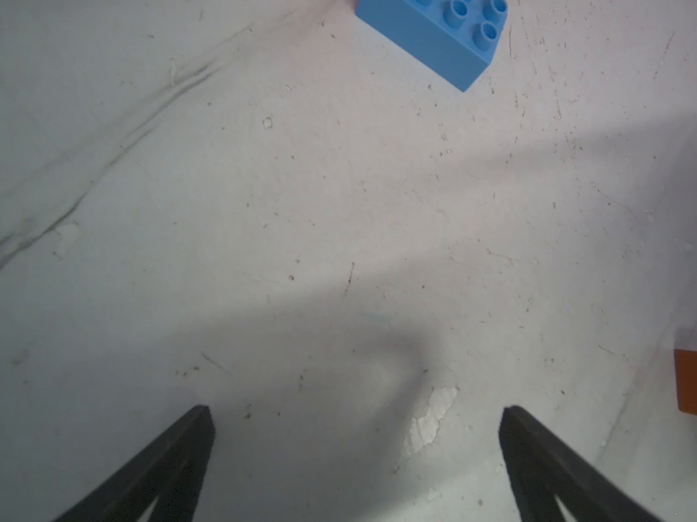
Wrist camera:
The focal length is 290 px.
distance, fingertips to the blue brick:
15.0 cm
